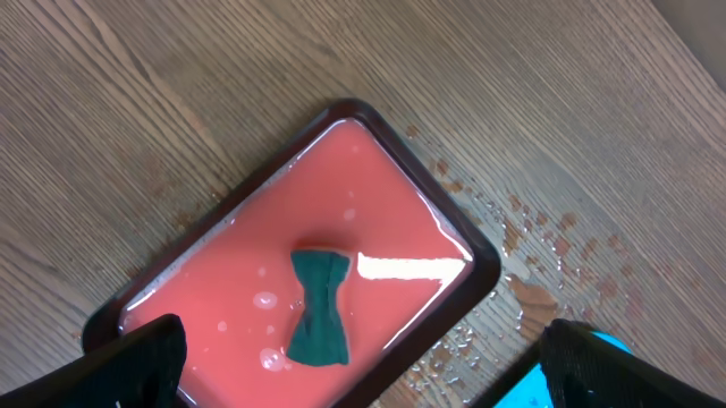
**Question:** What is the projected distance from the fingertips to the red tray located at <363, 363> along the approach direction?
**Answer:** 14.8 centimeters.

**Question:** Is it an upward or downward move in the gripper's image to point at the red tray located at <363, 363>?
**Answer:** Down.

